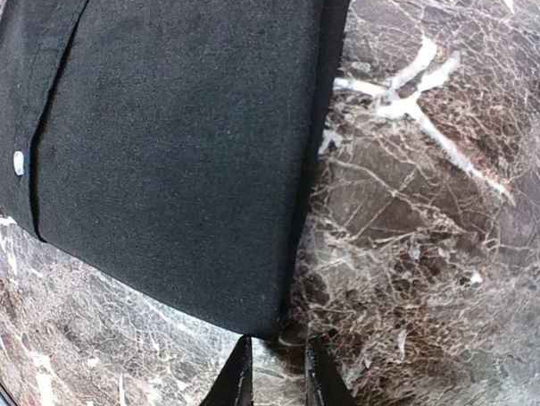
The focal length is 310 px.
Query: How far forward is the black cloth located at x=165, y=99, measured from the fingertips along where the gripper points?
Result: around 4.1 centimetres
Query: L/R offset to the black cloth from the tips?
Result: left 4.0 centimetres
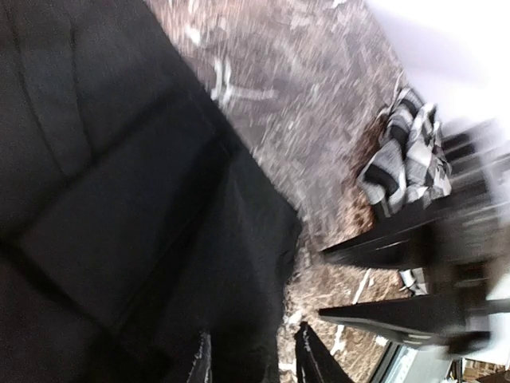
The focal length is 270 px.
Query: How far forward is the black cloth located at x=149, y=237, measured from the fingertips along where the gripper points?
Result: around 5.1 centimetres
Query: L/R offset to the black cloth located at x=149, y=237 from the tips?
Result: left 5.4 centimetres
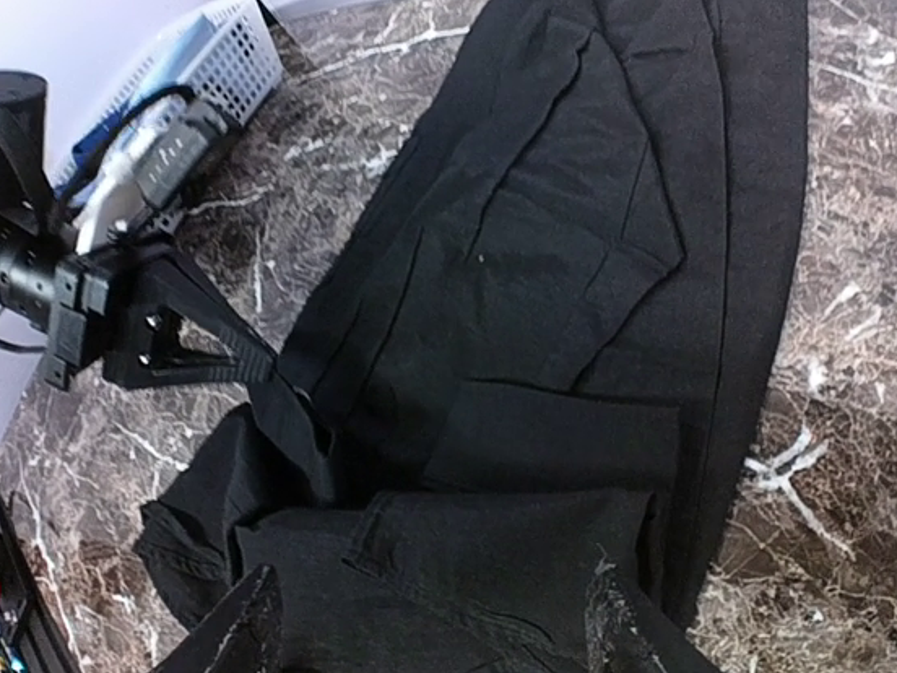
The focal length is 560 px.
Query: How far forward is the black cloth located at x=528, y=356, measured from the fingertips along where the gripper points?
Result: around 16.2 centimetres
Query: L/R offset to the black cloth located at x=528, y=356 from the tips?
Result: right 4.4 centimetres
